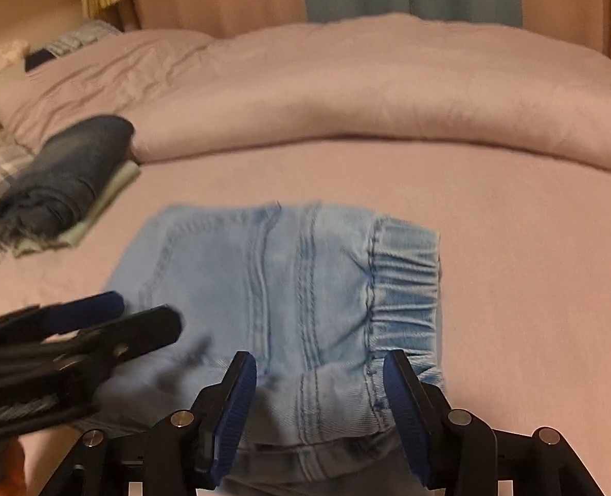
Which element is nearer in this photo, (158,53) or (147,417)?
(147,417)

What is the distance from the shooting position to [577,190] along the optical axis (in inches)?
8.88

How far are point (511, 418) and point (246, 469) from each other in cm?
12.8

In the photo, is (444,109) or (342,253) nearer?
(342,253)

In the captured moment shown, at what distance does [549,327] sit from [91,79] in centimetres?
101.3

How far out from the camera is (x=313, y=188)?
0.298 meters

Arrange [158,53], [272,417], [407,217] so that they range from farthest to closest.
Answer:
[158,53] > [407,217] > [272,417]

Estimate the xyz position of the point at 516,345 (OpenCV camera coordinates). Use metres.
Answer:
(0.117, 0.052, 0.142)

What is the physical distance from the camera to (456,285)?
0.184m

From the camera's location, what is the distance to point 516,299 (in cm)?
16.4

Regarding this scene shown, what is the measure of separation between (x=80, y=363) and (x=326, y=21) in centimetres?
116.7

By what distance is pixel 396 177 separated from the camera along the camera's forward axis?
287mm

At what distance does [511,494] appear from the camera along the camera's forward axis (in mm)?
85

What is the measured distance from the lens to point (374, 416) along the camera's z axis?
0.332ft

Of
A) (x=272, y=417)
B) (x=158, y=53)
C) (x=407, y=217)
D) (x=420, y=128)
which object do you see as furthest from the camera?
(x=158, y=53)

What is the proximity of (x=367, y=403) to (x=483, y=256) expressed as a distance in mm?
146

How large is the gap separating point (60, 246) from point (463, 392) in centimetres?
48.7

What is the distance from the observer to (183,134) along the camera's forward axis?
1.361 ft

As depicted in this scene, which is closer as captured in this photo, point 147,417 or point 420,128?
point 147,417

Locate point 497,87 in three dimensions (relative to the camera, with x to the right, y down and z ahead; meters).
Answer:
(0.208, -0.185, 0.272)

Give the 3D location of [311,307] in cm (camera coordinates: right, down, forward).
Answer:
(0.3, 2.6, 13.8)

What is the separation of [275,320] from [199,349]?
49 mm

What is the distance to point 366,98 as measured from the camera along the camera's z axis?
322 mm
